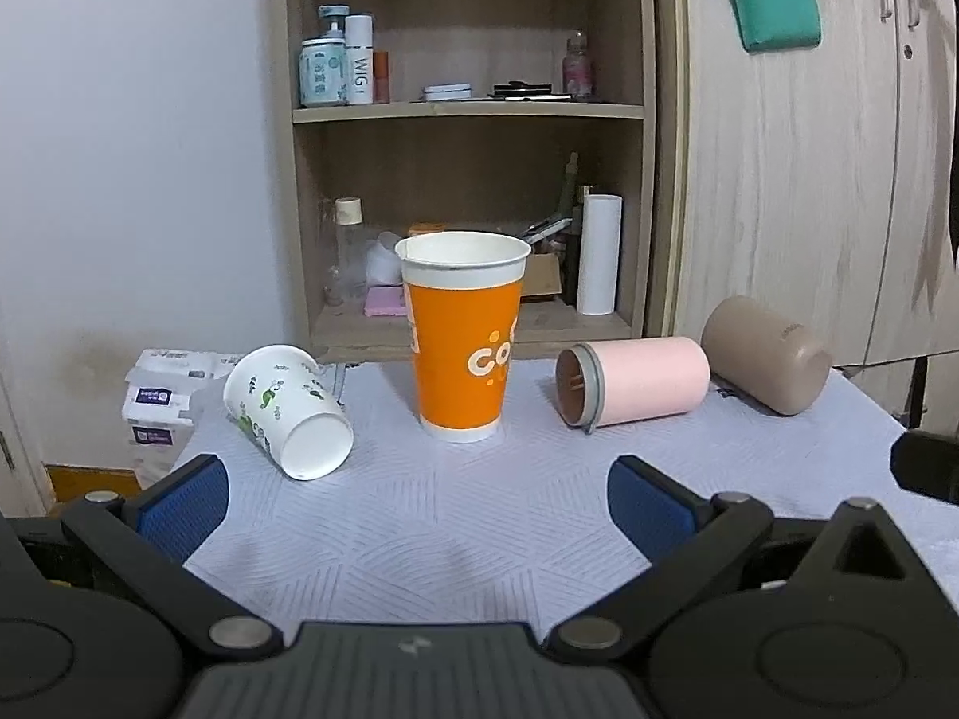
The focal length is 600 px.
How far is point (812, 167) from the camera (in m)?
0.661
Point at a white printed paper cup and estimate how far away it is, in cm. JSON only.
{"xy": [277, 400], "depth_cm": 37.3}
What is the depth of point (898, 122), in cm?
62.3
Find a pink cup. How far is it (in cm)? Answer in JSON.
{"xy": [604, 381], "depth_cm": 39.8}
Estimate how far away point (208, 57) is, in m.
1.012
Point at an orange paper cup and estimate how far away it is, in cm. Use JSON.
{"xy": [463, 281], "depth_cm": 36.5}
